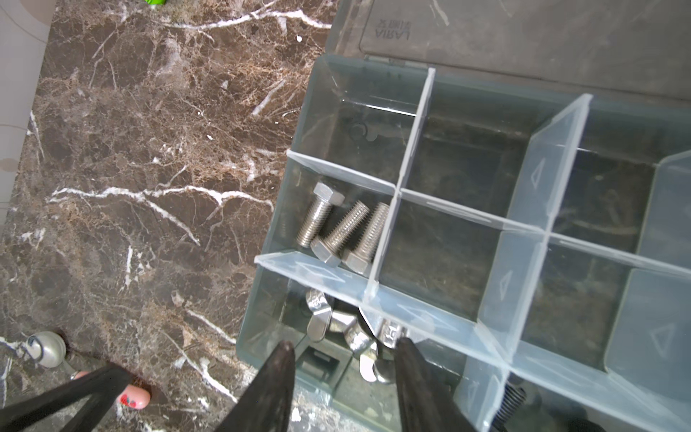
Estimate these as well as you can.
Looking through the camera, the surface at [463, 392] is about 0.154 m away.
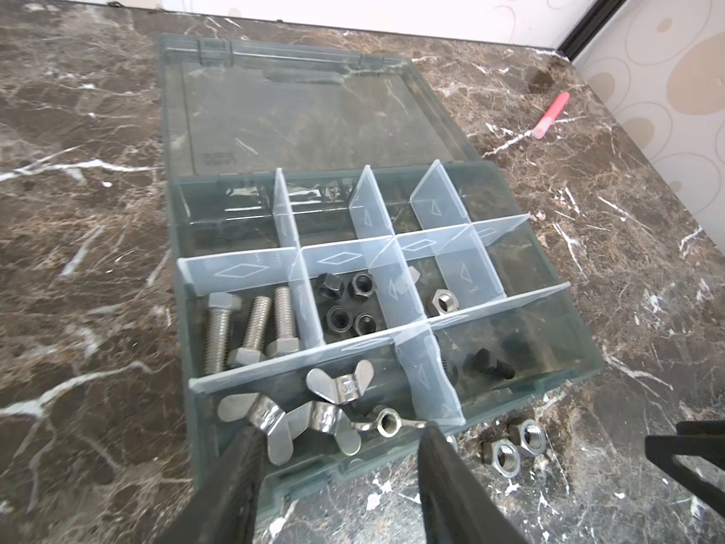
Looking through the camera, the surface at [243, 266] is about 0.198 m away.
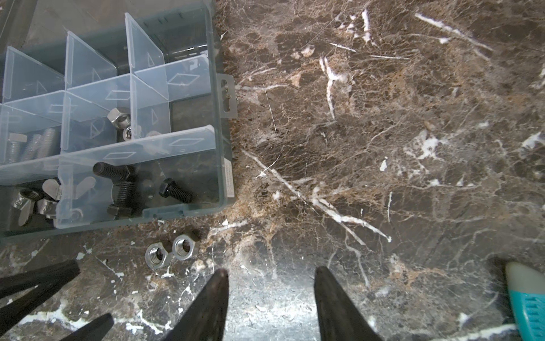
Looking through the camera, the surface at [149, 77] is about 0.187 m away.
